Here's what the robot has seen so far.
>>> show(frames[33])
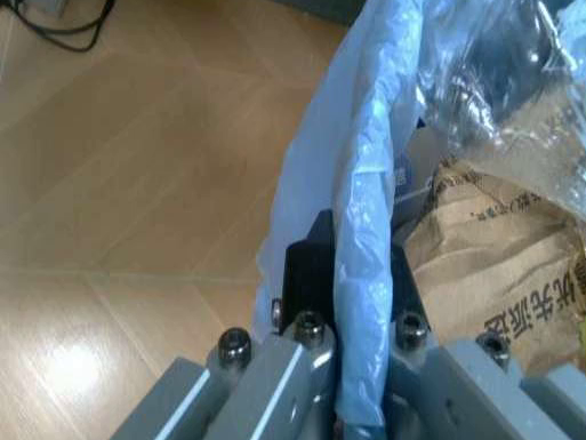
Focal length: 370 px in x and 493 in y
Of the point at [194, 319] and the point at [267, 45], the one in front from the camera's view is the point at [194, 319].
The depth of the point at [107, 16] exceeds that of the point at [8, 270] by 177 mm.
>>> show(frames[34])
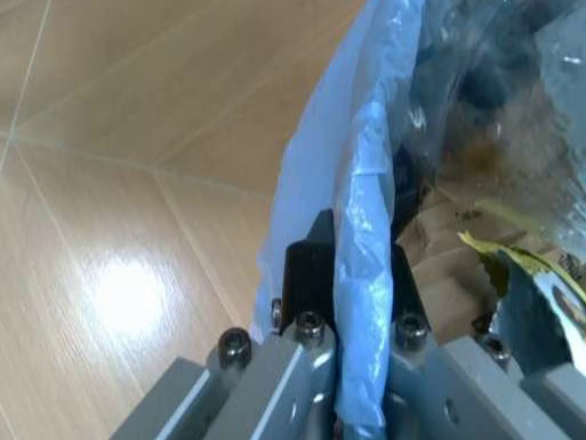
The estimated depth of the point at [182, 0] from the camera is 638 mm.
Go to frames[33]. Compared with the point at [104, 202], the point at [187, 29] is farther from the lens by 152 mm.
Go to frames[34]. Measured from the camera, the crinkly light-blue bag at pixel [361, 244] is 90 mm away.
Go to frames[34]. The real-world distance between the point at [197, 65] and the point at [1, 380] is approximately 431 mm.
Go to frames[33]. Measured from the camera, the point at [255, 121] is 928 mm away.
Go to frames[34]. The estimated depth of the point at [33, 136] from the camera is 558 mm.
